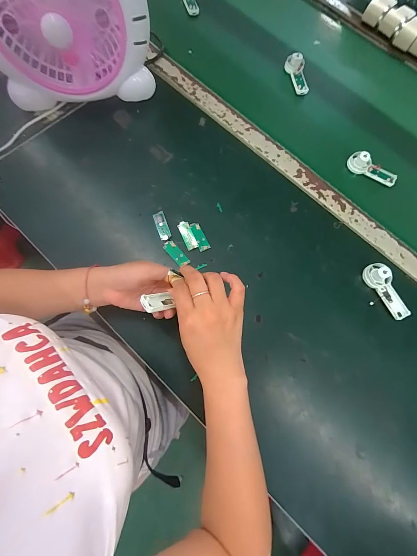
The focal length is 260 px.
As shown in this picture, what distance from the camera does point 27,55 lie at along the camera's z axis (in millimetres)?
448

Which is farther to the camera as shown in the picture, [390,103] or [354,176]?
[390,103]

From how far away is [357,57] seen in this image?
24.53 inches

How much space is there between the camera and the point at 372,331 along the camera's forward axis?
0.410m

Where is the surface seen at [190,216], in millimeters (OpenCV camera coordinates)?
(-30, -104, 447)

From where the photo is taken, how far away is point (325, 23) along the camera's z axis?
0.646m

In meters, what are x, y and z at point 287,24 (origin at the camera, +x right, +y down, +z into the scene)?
(0.209, -0.670, 0.694)

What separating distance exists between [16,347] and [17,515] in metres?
0.124

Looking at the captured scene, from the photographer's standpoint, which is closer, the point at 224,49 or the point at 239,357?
the point at 239,357

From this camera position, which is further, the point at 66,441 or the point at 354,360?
the point at 354,360

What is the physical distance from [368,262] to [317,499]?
1.173 feet

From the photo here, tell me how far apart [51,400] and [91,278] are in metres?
0.163

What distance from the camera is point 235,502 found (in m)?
0.276

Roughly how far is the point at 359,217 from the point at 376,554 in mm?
485

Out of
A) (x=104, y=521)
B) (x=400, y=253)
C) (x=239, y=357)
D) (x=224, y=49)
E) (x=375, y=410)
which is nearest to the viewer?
(x=104, y=521)

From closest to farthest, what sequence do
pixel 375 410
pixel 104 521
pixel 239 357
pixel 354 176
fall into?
pixel 104 521 < pixel 239 357 < pixel 375 410 < pixel 354 176

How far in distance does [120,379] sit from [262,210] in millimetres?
363

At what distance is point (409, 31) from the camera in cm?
57.0

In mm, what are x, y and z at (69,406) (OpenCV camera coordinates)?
(-122, 112, 229)

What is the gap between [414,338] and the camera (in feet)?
1.326

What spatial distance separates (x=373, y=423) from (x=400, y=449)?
0.045 metres

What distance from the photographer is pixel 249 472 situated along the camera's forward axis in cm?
28.5

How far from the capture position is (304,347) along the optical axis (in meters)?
0.401
